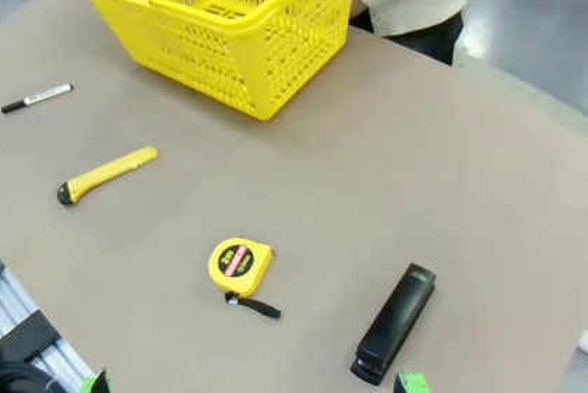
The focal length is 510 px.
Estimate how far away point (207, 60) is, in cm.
59.0
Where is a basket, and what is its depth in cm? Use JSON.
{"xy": [277, 6], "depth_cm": 48.0}
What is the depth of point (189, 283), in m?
0.552
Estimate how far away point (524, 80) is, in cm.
176.4
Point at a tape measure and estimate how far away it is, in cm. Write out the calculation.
Position in the image: (239, 260)
Opposite edges: (238, 237), (246, 305)
Apparent size = sqrt((246 - 238)^2 + (305 - 237)^2) = 68 px
Actual size: about 7.4 cm
Depth = focal length * actual size / apparent size = 510 * 7.4 / 68 = 55.5 cm
